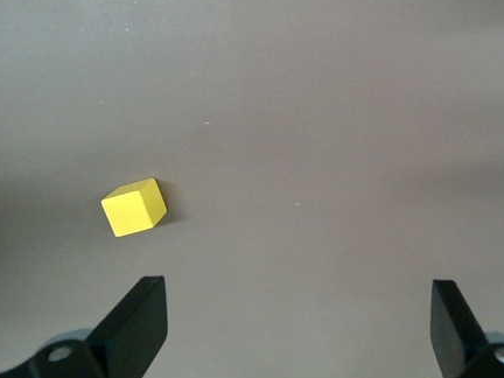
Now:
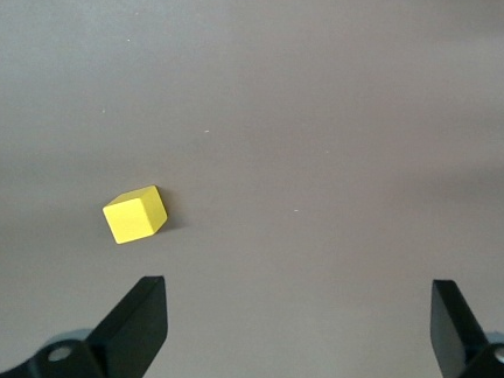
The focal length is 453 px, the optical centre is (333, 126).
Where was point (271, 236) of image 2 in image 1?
[271, 229]
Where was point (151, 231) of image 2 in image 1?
[150, 224]
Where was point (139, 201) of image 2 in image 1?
[138, 193]
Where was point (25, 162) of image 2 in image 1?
[22, 154]
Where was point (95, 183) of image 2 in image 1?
[93, 175]
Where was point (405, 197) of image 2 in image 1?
[407, 191]
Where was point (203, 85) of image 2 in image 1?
[203, 76]
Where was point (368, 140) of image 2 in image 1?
[370, 133]
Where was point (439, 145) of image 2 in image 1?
[442, 138]
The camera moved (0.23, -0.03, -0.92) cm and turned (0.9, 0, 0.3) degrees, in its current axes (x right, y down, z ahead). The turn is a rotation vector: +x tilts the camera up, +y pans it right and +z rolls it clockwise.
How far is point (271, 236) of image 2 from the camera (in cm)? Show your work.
Match in image 1: (271, 229)
Lens distortion: small
With the camera's turn undone = (271, 229) rotated by (-0.9, 0, -0.3) degrees = (271, 237)
Disparity in y = 237 - 236 = 1 px, too small to triangulate
Depth ≈ 59.1 cm
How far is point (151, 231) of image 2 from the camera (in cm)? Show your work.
Match in image 1: (150, 224)
Lens distortion: small
With the camera's turn undone = (150, 224) rotated by (-0.9, 0, -0.3) degrees = (150, 232)
Disparity in x = 150 - 151 = -1 px, too small to triangulate
Depth ≈ 53.2 cm
